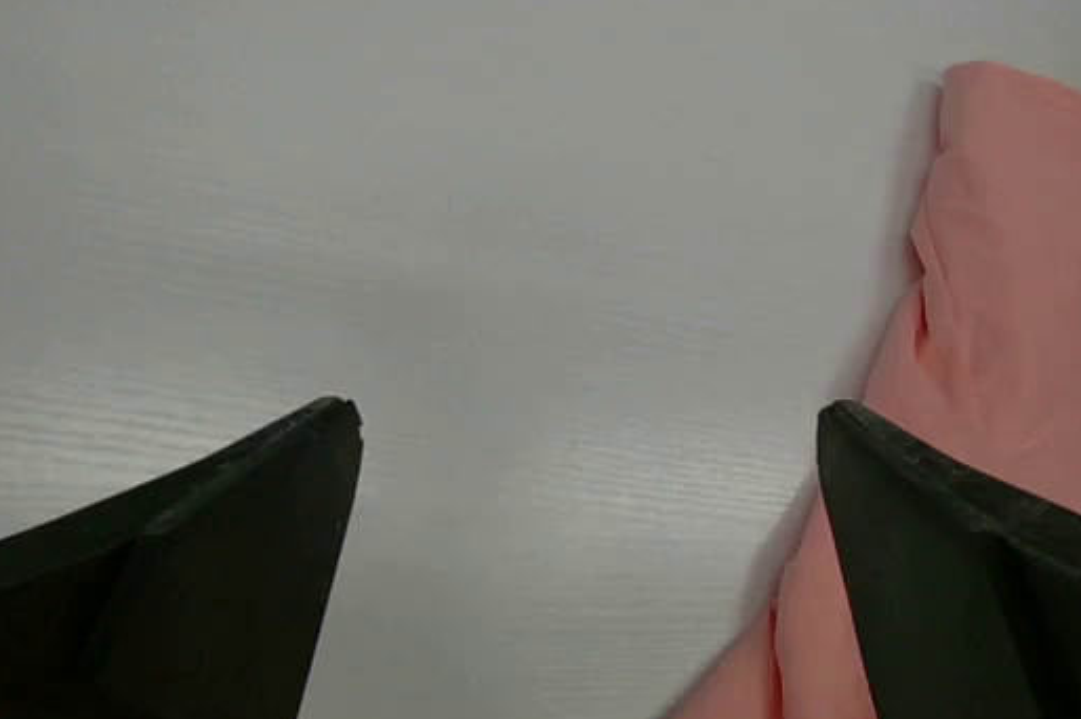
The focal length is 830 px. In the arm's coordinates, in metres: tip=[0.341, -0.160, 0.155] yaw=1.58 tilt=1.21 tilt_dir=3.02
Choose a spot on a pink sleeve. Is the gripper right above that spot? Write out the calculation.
Pink sleeve: pixel (1052, 350)
Going straight down, the gripper lands at: (469, 492)
Error right in the image ~ 0.242 m
Error up in the image ~ 0.064 m
Image right, in the arm's axes = (cos(yaw), sin(yaw)) = (cos(1.58), sin(1.58)) = (-0.009, 1.000)
Image up, in the arm's axes = (-sin(yaw), cos(yaw)) = (-1.000, -0.009)
Move = error right * image right + error up * image up = 0.242 * (-0.009, 1.000) + 0.064 * (-1.000, -0.009) = (-0.066, 0.241) m
Goal = tip + move = (0.341, -0.160) + (-0.066, 0.241) = (0.275, 0.081) m
Length of the move = sqrt((-0.066)**2 + 0.241**2) = 0.250 m
Lined up (within 0.02 m)? 0.250 >= 0.02, so no
